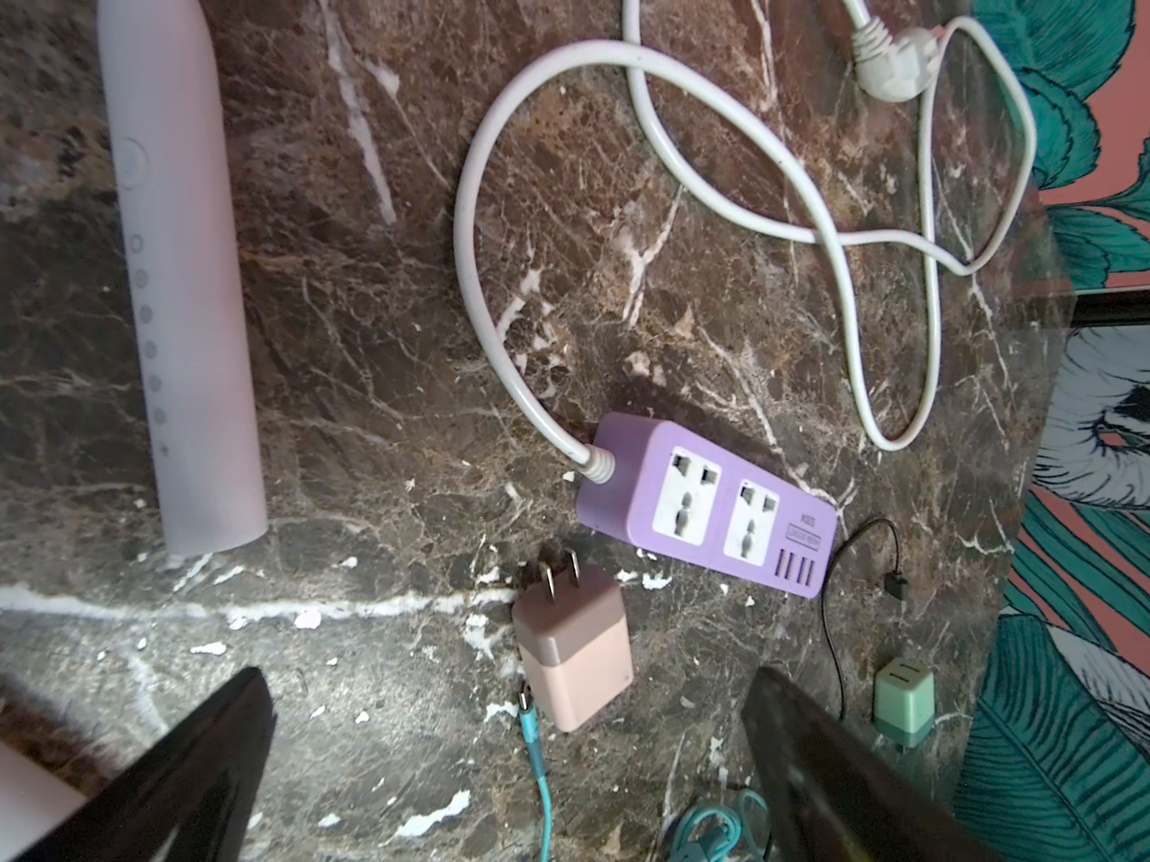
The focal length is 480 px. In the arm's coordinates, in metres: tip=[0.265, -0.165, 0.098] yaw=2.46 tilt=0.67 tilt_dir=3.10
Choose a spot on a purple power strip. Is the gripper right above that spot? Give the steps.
Purple power strip: pixel (708, 507)
Where the gripper would land: (372, 555)
Error right in the picture ≈ 0.136 m
Error up in the picture ≈ 0.004 m
Picture right, in the arm's axes = (cos(yaw), sin(yaw)) = (cos(2.46), sin(2.46)) = (-0.777, 0.630)
Picture up, in the arm's axes = (-sin(yaw), cos(yaw)) = (-0.630, -0.777)
Move = error right × picture right + error up × picture up = 0.136 × (-0.777, 0.630) + 0.004 × (-0.630, -0.777) = (-0.108, 0.083) m
New position = tip + move = (0.265, -0.165) + (-0.108, 0.083) = (0.157, -0.082) m
Distance to move = √((-0.108)² + 0.083²) = 0.136 m
Lined up (within 0.02 m)? 0.136 ≥ 0.02, so no
